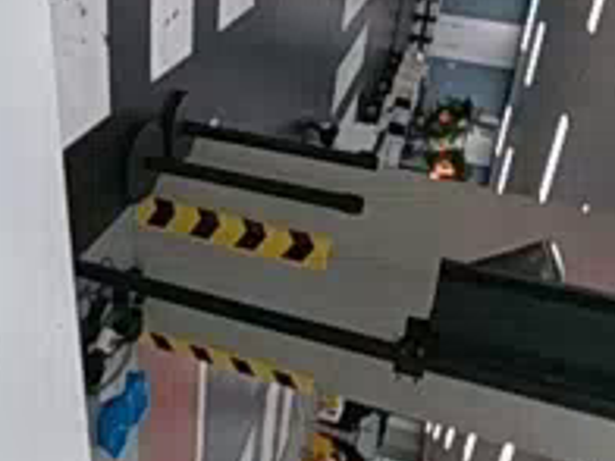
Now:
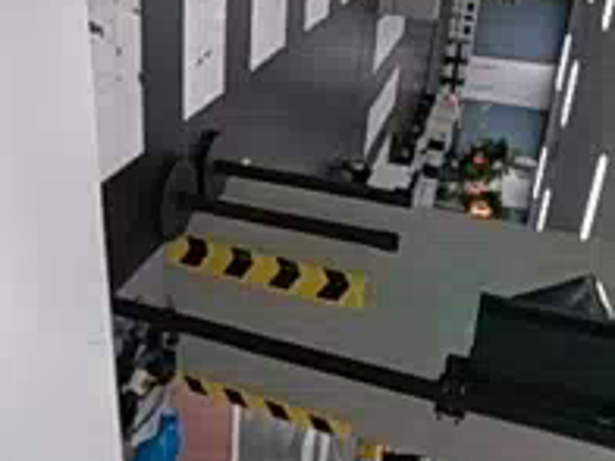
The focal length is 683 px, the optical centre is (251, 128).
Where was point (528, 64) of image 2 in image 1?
[495, 23]
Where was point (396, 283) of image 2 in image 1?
[360, 245]
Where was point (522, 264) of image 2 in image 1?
[481, 228]
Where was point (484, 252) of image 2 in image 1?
[446, 215]
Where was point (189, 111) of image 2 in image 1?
[156, 72]
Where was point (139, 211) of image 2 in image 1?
[105, 174]
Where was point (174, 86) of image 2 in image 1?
[141, 47]
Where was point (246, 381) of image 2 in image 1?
[210, 340]
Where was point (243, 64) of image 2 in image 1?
[211, 24]
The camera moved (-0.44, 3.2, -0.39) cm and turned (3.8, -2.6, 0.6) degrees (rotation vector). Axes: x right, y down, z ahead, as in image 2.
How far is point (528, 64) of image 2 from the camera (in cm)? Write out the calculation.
Match in image 1: (495, 23)
Lens distortion: small
With the camera's turn undone = (495, 23) rotated by (-3.8, 2.6, -0.6) degrees = (528, 65)
Shift in y = 65 - 64 = 1 px, too small to triangulate
Depth ≈ 1471.0 cm
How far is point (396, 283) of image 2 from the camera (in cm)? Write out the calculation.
Match in image 1: (360, 245)
Lens distortion: small
With the camera's turn undone = (360, 245) rotated by (-3.8, 2.6, -0.6) degrees = (395, 292)
Shift in y = 292 - 283 = 9 px, too small to triangulate
Depth ≈ 253.7 cm
